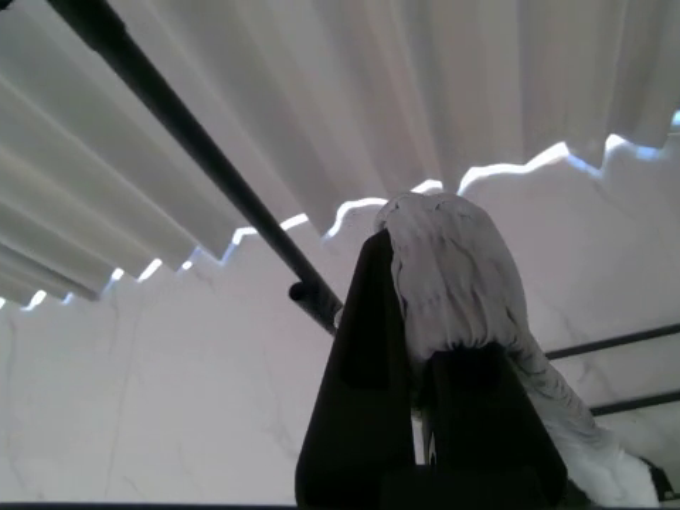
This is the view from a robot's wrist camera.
What distance separates the spot at (322, 88) from the camera? Roughly is fine.
Answer:
1.1 m
Which one is closer to the lens, the spot at (148, 463) or the spot at (89, 322), in this image?
Answer:
the spot at (148, 463)
Give an estimate of the distance between the spot at (77, 337) and the spot at (407, 48). Roughly is fine.
Answer:
1.5 m
Tell me the distance from the camera to the spot at (272, 380). Roughly is fine.
Answer:
1.3 m
Now find how far the spot at (286, 344) is from the spot at (148, 463). Roughly is fine.
Answer:
0.5 m
Tell me how far into the scene the spot at (286, 344) sits, measured from the camera. Roughly is fine.
Answer:
1.4 m
how far is it the spot at (322, 88) to the spot at (272, 380)
Roughly is fine.
Answer:
0.8 m
What is the depth value of the spot at (77, 337)? Roughly is fine.
Answer:
1.6 m
